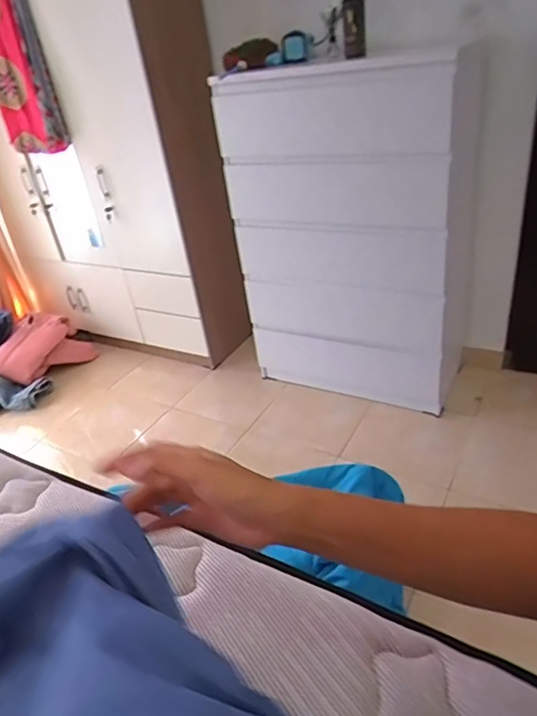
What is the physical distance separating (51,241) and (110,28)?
907 mm

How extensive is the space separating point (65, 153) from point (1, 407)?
3.366ft

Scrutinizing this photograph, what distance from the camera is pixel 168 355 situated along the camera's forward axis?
7.391 feet

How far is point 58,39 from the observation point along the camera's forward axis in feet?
5.745

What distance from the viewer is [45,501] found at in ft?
2.343

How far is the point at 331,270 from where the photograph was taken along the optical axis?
5.463 ft

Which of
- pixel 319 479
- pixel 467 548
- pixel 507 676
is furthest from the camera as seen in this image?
pixel 319 479

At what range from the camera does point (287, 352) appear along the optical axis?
193.6 cm

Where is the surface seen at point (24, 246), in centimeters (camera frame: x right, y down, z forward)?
(-111.1, -50.6, 231.9)

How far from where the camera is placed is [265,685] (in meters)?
0.468

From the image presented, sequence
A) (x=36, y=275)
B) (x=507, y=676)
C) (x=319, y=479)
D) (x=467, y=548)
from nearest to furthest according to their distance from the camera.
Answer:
1. (x=467, y=548)
2. (x=507, y=676)
3. (x=319, y=479)
4. (x=36, y=275)

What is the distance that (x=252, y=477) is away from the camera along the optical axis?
1.211ft

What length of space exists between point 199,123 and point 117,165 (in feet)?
1.342

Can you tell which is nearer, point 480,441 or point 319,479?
point 319,479

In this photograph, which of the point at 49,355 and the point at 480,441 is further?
the point at 49,355

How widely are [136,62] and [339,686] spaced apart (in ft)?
5.981

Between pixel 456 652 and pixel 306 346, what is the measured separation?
1.435m

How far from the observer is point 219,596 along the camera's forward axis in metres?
0.552

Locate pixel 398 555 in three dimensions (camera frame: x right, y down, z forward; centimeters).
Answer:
(9.6, 14.5, 37.2)

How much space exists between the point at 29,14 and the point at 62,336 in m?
1.191

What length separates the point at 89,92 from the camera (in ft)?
5.890

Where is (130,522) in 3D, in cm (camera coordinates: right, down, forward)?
(-10.3, 12.3, 38.0)

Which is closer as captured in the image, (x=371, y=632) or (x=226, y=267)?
(x=371, y=632)
